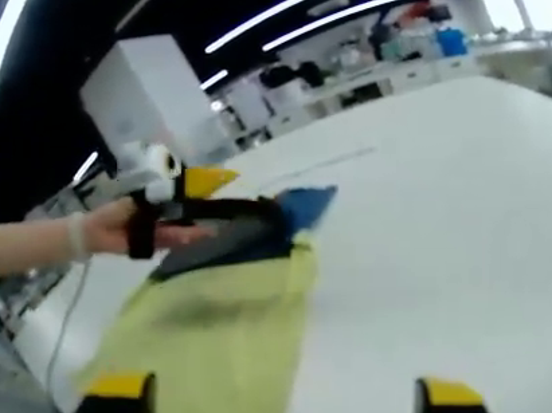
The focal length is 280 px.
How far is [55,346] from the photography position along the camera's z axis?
1.522 ft

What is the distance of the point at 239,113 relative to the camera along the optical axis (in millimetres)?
2608

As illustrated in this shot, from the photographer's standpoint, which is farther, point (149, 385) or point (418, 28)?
point (418, 28)

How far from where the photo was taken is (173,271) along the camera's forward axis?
1.438ft

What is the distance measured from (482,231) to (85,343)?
2.036ft

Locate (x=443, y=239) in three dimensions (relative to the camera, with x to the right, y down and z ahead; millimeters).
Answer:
(151, 25, 221)

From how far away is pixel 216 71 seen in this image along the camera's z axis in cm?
611.3

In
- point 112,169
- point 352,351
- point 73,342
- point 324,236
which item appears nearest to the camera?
point 352,351

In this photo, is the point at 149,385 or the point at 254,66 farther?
the point at 254,66

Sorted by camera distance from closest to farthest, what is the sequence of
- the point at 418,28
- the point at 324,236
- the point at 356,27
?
1. the point at 324,236
2. the point at 418,28
3. the point at 356,27

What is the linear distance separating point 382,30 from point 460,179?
6.532 meters

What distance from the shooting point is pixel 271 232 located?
383mm

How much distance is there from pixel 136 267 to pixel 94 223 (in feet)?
1.213

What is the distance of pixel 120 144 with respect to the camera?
9.794ft

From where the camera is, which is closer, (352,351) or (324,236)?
(352,351)

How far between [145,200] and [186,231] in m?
0.067

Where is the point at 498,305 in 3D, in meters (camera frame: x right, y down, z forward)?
(0.150, 0.060, 0.137)

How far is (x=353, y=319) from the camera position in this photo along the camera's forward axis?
19.6 centimetres

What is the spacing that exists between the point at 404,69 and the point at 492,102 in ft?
6.005

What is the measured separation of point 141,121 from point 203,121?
0.772m

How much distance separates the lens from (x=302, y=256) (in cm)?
29.8

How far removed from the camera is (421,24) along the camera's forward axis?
5.047m

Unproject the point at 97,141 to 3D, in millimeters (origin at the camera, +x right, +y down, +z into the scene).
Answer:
(-2289, -926, 3062)
